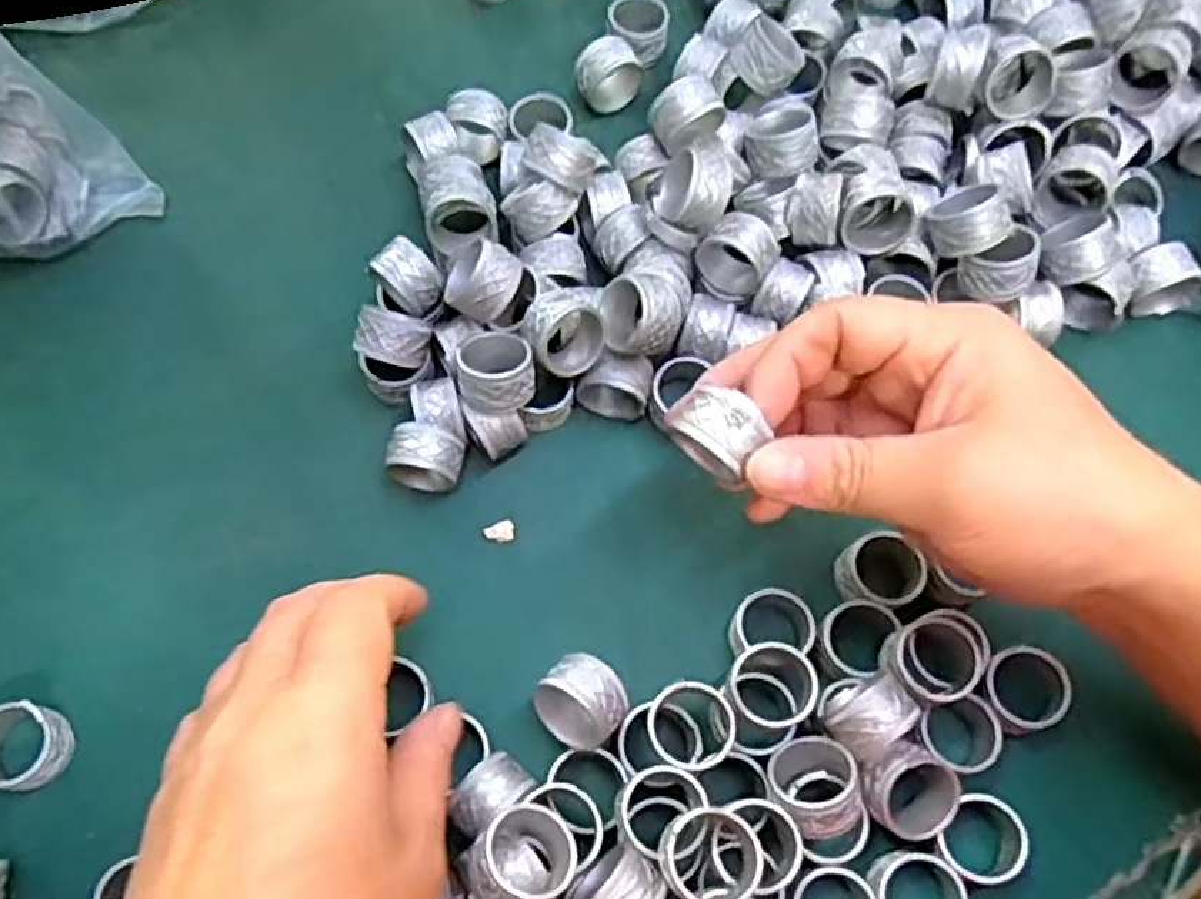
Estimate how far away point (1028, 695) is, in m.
0.294
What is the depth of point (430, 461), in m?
0.318
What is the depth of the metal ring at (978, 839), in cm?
28.5
